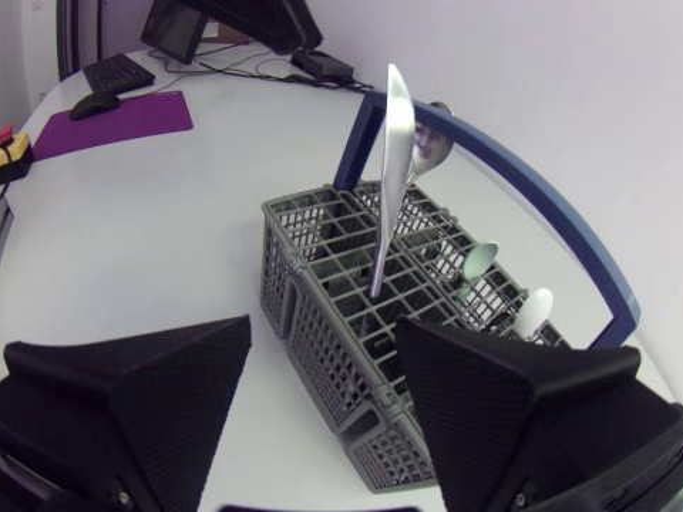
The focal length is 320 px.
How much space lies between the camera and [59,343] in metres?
0.21

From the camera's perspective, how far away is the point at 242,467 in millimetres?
198

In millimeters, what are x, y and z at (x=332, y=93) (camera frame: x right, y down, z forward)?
(-22, -451, 818)

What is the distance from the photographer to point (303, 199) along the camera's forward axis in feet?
0.79

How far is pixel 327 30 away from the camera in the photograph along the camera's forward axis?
1.01 metres

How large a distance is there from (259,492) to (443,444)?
0.19m

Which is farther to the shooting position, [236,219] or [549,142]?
[549,142]

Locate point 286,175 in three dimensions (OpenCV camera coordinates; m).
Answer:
(-0.082, -0.121, 0.474)

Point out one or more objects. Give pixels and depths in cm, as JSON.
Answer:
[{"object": "basket", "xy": [369, 327], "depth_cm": 17.9}, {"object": "spoon", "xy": [433, 142], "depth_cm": 25.2}, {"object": "knife", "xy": [389, 172], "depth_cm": 17.2}]

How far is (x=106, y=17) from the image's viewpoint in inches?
89.58

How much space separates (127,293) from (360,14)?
103.8 cm

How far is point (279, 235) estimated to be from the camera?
0.21 metres

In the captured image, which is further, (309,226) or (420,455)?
(309,226)

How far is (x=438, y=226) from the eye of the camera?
25.2cm

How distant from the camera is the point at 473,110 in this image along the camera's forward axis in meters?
0.64

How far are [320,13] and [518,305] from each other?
1.29 metres

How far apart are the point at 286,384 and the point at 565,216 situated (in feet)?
0.78

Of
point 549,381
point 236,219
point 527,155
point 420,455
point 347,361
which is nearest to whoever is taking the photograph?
point 549,381
